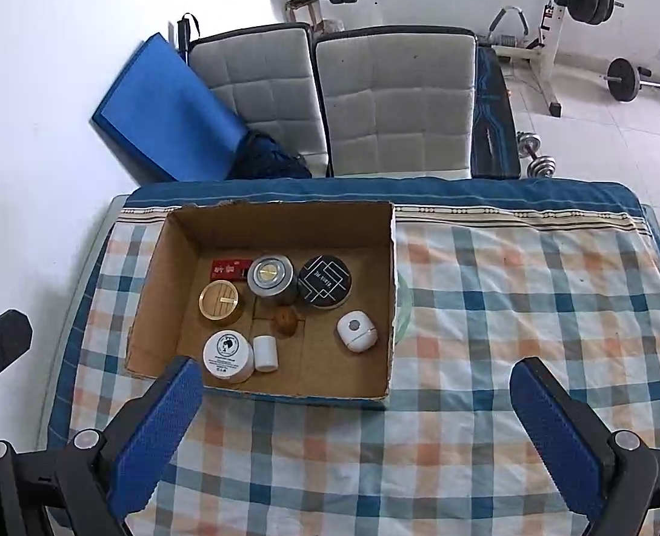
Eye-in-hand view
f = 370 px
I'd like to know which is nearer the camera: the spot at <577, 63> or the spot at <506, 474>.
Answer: The spot at <506, 474>.
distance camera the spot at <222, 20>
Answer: Approximately 1101 millimeters.
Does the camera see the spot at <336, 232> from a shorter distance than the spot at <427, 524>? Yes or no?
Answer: No.
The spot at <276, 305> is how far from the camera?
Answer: Approximately 539 millimeters.
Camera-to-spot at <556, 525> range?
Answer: Approximately 328 millimeters.
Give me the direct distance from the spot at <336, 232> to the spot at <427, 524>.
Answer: Approximately 423 millimeters.
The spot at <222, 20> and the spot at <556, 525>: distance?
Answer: Approximately 1609 millimeters.
